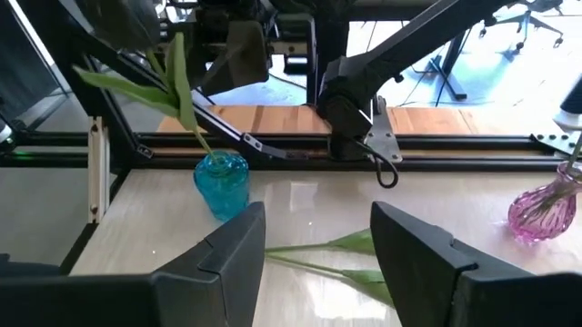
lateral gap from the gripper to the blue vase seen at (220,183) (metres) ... left: 0.106
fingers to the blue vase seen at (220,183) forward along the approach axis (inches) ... 9.4
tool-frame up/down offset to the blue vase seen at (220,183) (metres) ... down: 0.097
